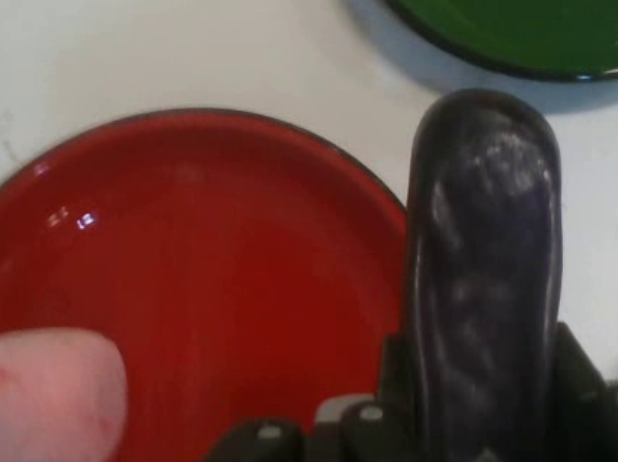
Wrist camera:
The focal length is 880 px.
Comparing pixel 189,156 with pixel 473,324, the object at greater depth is pixel 189,156.
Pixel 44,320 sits 411 millimetres from the camera.
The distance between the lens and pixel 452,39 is 413 millimetres.
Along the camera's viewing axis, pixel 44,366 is 358 millimetres out.
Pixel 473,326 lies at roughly 167 millimetres from the camera.
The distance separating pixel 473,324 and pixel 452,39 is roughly 270 millimetres.
